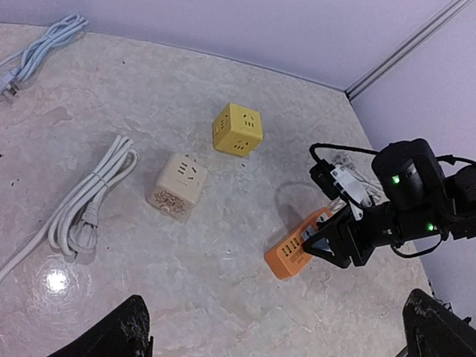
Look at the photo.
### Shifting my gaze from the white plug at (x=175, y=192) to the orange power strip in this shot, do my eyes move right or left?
right

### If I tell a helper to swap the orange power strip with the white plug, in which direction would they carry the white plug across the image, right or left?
right

